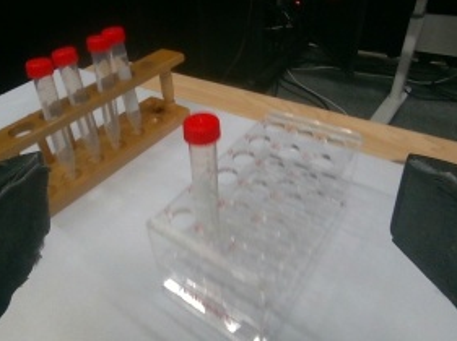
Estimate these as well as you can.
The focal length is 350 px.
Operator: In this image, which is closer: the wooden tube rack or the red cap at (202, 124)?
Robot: The red cap is the nearer one.
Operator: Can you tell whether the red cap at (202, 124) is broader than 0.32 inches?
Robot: yes
